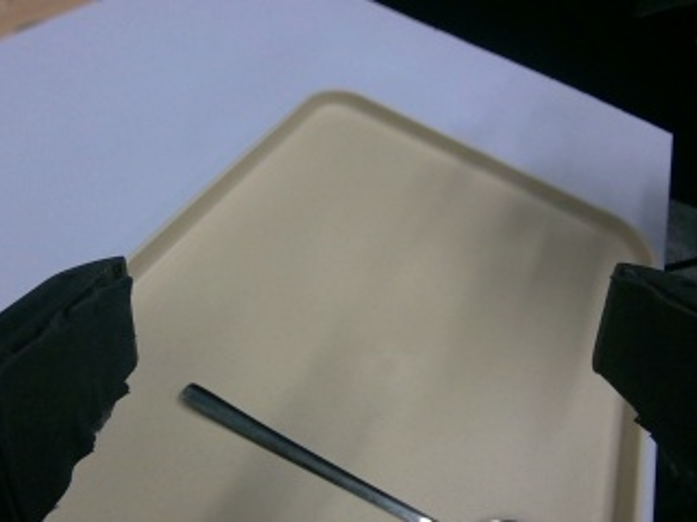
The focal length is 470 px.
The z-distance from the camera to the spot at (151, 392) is 208 millimeters.
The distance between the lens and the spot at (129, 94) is 332 millimeters.
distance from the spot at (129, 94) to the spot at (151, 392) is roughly 230 millimeters
